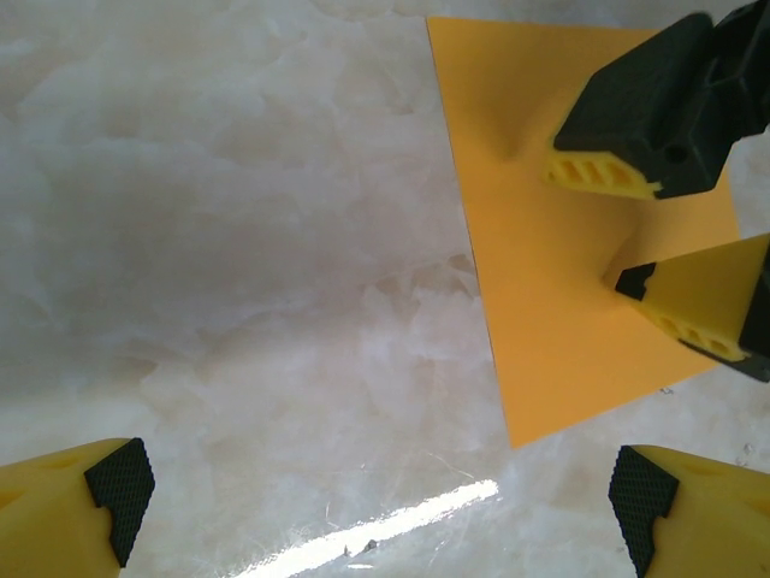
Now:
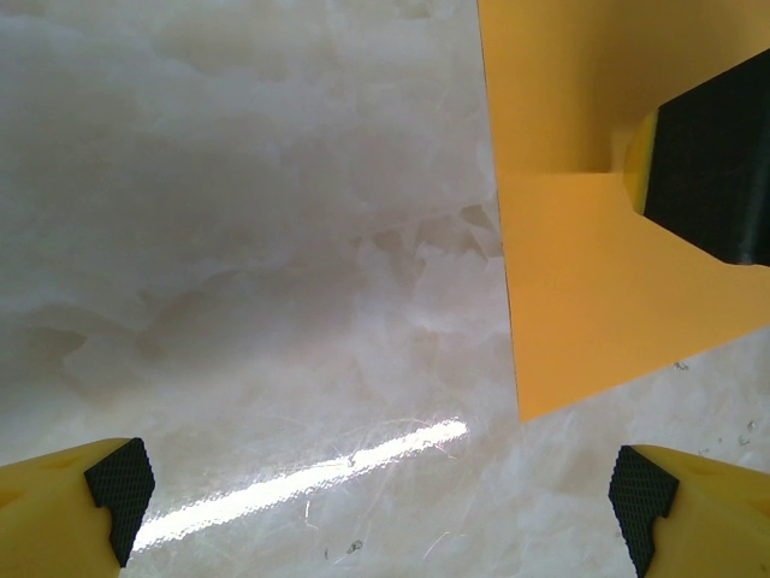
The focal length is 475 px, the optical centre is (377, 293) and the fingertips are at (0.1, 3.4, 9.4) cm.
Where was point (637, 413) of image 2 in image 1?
[626, 434]
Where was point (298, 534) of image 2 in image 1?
[322, 531]
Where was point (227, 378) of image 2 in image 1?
[263, 397]
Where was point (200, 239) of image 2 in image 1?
[242, 288]
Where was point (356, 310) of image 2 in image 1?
[364, 341]
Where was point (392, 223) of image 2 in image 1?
[391, 271]
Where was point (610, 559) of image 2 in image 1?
[613, 573]
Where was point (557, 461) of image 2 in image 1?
[551, 476]
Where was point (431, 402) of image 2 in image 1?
[431, 419]
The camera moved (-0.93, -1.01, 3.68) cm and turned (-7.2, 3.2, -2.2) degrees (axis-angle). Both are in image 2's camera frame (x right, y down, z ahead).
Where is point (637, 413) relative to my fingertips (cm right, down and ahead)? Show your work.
Same point in image 1: (626, 434)
Lens distortion: small
Corrected for the turn = (626, 434) rotated by (7.2, -3.2, 2.2) degrees = (582, 377)
Shift in x = 582 - 637 = -55 px
Pixels from centre = 582 - 377 = 205 px
Depth = (focal length * move right - pixels from centre * move ahead) / shift = (475 * (-0.93) - 205 * 3.68) / (-55) = (-441.75 - 754.4) / (-55) = -1196.15 / (-55) = 21.7 cm
Right of the camera ≈ 12.0 cm
Down from the camera ≈ 5.6 cm
From the fingertips = (right, down, depth) - fingertips = (12.0, 5.6, 21.7) - (0.1, 3.4, 9.4) = (11.9, 2.2, 12.3) cm
Between the fingers? no
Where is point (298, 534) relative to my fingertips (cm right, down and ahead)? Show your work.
Same point in image 1: (322, 531)
Lens distortion: small
Corrected for the turn = (322, 531) rotated by (7.2, -3.2, 2.2) degrees = (291, 459)
Shift in y = 459 - 534 = -75 px
Pixels from centre = 459 - 293 = 166 px
Depth = (focal length * move down - pixels from centre * move ahead) / shift = (475 * (-1.01) - 166 * 3.68) / (-75) = (-479.75 - 610.88) / (-75) = -1090.63 / (-75) = 14.5 cm
Right of the camera = (x - centre x) * depth / focal length = (298 - 377) * 14.5 / 475 = -2.4 cm
Down from the camera = (y - centre y) * depth / focal length = (534 - 293) * 14.5 / 475 = 7.4 cm
From the fingertips = (right, down, depth) - fingertips = (-2.4, 7.4, 14.5) - (0.1, 3.4, 9.4) = (-2.5, 4.0, 5.1) cm
Between the fingers? no
